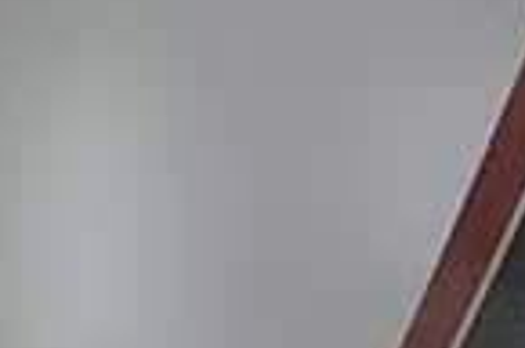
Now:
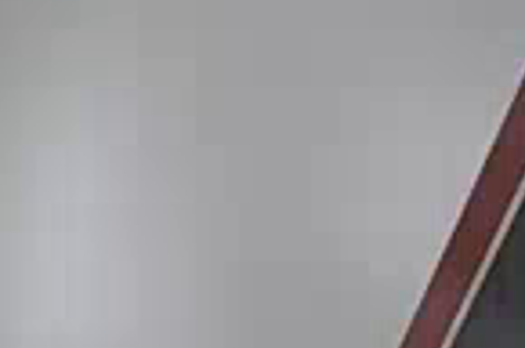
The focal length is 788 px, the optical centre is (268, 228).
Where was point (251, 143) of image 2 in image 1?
[244, 97]
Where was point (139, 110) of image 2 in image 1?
[118, 57]
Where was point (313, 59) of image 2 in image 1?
[308, 6]
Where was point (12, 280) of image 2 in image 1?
out of view
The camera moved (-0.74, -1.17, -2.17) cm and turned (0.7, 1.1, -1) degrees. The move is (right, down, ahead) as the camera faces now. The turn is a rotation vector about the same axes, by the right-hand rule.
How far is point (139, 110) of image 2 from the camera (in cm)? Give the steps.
In image 1: (118, 57)
Lens distortion: small
Without the rotation = (118, 57) rotated by (-0.7, -1.1, 1) degrees = (106, 64)
Disparity in y = 64 - 110 = -46 px
Pixels from centre = 64 - 228 = -164 px
Depth = (focal length * move down - pixels from centre * move ahead) / disparity = (788 * (-1.17) - (-164) * (-2.17)) / (-46) = (-921.96 - 355.88) / (-46) = -1277.84 / (-46) = 27.8 cm
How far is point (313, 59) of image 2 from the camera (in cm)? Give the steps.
In image 1: (308, 6)
Lens distortion: small
Without the rotation = (308, 6) rotated by (-0.7, -1.1, 1) degrees = (297, 17)
Disparity in y = 17 - 59 = -42 px
Pixels from centre = 17 - 228 = -211 px
Depth = (focal length * move down - pixels from centre * move ahead) / disparity = (788 * (-1.17) - (-211) * (-2.17)) / (-42) = (-921.96 - 457.87) / (-42) = -1379.83 / (-42) = 32.9 cm
